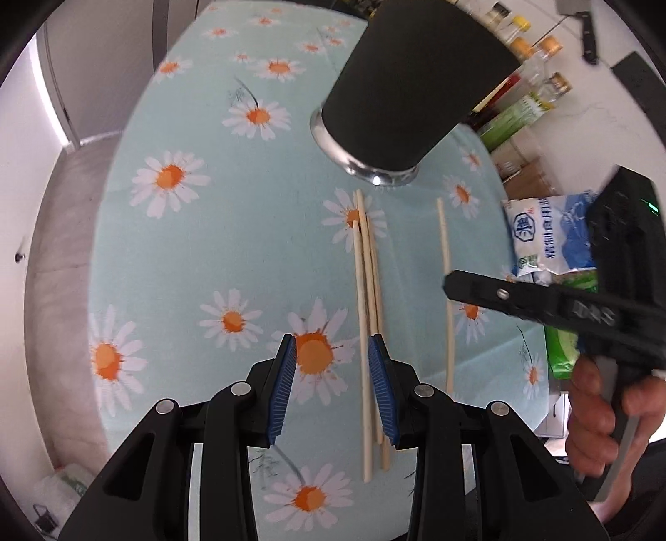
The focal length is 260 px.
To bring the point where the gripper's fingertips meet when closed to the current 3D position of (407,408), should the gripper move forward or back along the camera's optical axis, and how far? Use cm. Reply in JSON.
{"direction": "back", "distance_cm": 6.1}

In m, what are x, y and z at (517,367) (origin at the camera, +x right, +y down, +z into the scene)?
(0.211, 0.103, 0.229)

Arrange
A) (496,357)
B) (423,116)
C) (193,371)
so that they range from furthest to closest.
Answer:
(496,357), (423,116), (193,371)

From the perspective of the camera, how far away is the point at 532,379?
237 millimetres

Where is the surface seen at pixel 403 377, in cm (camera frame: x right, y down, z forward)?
(2.4, 3.5, 8.5)

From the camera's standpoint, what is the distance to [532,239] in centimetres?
25.8

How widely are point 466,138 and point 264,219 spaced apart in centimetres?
34.8

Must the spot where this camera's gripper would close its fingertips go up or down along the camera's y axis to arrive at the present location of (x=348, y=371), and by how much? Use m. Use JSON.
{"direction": "down", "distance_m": 0.026}

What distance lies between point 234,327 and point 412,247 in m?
0.153

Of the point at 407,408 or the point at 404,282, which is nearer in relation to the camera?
the point at 407,408

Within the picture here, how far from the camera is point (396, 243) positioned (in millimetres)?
206

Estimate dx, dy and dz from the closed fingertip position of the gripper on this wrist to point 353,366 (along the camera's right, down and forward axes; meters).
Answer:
(0.013, 0.024, 0.033)

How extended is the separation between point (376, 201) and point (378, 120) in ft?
0.229

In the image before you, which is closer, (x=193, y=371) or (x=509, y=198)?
(x=193, y=371)

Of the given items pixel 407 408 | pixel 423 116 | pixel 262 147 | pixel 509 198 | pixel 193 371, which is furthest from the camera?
pixel 509 198

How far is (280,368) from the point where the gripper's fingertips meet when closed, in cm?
4.2

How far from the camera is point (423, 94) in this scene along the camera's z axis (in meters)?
0.131

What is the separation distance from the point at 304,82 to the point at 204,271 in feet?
0.785

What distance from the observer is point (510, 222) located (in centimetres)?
28.3

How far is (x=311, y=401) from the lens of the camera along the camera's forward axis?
0.148m

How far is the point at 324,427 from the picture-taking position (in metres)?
0.146

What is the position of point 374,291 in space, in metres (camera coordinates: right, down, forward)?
(0.029, 0.009, 0.184)

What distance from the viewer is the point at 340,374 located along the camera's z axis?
16.0 centimetres

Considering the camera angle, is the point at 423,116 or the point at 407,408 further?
the point at 423,116

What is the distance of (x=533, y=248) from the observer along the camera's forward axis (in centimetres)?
25.7

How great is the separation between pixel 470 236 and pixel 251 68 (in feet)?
1.031
